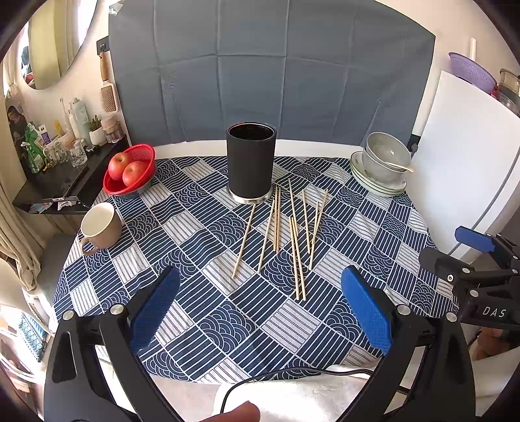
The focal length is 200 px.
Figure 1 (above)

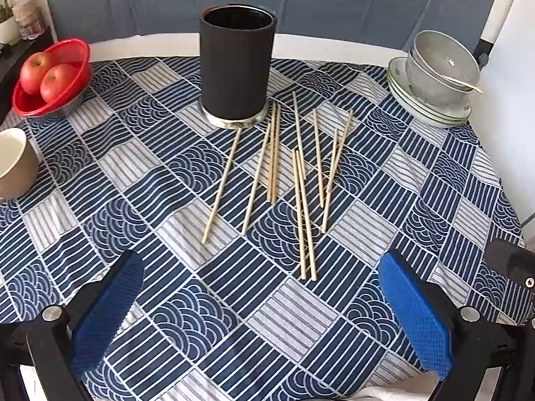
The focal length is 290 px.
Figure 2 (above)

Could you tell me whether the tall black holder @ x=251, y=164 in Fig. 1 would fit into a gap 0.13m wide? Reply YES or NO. YES
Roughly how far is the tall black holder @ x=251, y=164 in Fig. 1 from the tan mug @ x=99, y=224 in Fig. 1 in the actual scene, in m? Around 0.38m
